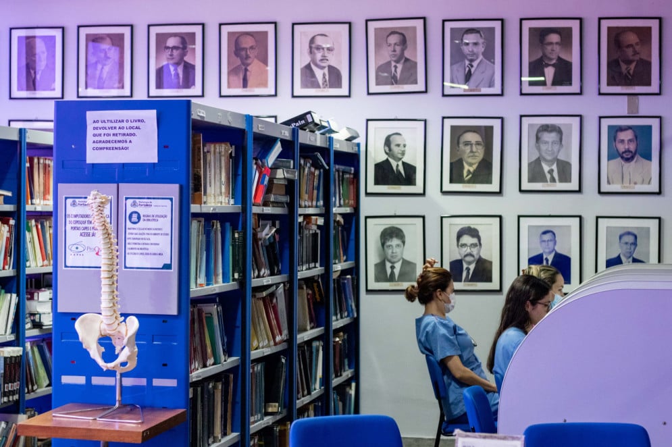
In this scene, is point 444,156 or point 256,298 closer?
point 256,298

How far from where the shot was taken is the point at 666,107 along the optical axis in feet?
20.9

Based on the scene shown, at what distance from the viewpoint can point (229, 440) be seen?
4.21 m

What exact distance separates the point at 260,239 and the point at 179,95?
261cm

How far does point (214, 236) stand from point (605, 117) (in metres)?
3.75

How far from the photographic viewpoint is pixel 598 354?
2920mm

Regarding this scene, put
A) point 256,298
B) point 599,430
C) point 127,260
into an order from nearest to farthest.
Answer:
point 599,430 < point 127,260 < point 256,298

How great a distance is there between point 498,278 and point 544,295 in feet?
5.83

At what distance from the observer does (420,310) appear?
6637 mm

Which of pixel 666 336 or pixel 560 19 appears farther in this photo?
pixel 560 19

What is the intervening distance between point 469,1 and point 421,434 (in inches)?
141

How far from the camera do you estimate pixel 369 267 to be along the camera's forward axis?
21.9 ft

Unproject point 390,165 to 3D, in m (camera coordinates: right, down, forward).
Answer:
(0.45, -0.48, 6.64)

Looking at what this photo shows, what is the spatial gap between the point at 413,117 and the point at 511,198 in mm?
1040

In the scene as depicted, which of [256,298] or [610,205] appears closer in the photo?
[256,298]

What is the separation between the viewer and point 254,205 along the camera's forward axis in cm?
447

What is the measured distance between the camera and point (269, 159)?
4.57 m

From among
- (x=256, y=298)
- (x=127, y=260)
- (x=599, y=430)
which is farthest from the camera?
(x=256, y=298)

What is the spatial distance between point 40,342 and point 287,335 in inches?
65.2

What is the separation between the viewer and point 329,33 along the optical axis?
6.63 metres

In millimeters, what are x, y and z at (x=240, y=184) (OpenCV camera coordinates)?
(-508, -207, 4270)

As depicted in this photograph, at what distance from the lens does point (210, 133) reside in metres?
4.27

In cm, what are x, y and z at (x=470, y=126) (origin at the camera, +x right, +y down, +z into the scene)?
(110, -79, 654)
